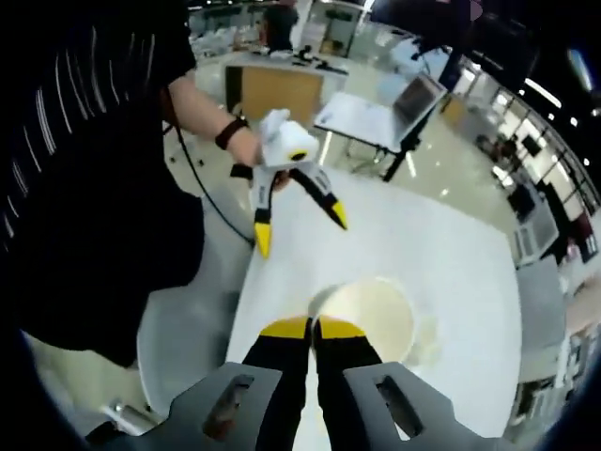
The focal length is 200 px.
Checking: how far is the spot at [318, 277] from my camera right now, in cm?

The camera is 43.8 cm from the spot at [318, 277].

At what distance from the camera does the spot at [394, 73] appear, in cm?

It's about 352.2 cm away.

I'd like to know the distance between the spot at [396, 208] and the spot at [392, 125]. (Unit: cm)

28.7 cm

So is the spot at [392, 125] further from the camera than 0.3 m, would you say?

Yes

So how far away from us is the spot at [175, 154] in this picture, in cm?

About 155.1 cm from the camera.

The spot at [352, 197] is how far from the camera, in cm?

Depth: 58.0 cm.

